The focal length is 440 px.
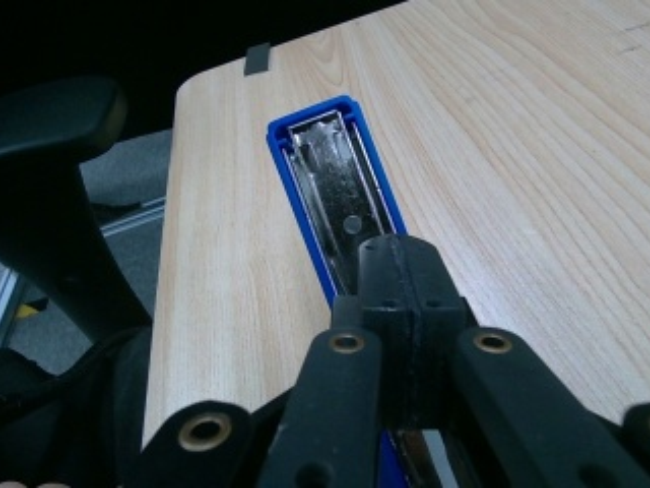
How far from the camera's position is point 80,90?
316mm

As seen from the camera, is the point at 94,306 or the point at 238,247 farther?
the point at 94,306

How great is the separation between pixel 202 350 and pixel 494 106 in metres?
0.207

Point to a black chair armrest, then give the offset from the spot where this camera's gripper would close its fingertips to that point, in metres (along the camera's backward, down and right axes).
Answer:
[19, 173], offset (-0.193, -0.053, -0.218)

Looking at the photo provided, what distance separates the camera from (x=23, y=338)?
1.175 m

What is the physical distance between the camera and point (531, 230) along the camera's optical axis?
0.190 m

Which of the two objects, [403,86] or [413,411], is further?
[403,86]

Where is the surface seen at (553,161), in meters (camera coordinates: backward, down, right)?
(-0.212, -0.041, 0.114)

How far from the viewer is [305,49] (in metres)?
0.368

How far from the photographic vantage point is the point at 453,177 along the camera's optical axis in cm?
22.5

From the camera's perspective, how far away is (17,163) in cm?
29.1

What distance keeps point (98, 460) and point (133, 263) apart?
1.121 meters

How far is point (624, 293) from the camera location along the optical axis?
0.160 m

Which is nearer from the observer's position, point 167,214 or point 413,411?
point 413,411

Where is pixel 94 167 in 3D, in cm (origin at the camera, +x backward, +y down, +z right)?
(-169.3, -28.2, -84.9)

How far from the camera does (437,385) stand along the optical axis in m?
0.079

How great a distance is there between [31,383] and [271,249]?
0.558ft

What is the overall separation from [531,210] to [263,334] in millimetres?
134
